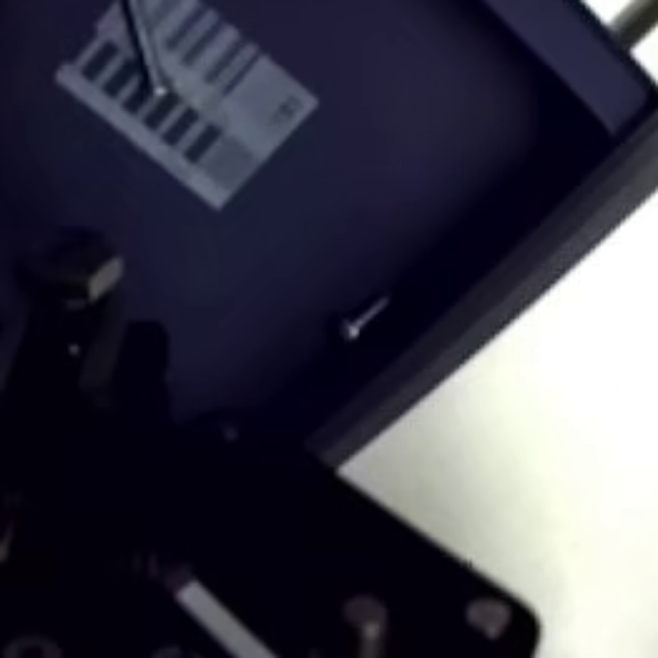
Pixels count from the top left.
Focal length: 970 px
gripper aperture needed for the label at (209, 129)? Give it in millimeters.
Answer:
36 millimeters
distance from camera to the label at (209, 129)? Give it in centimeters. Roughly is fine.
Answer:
22 centimeters
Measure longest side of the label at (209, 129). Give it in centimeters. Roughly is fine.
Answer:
5 centimeters
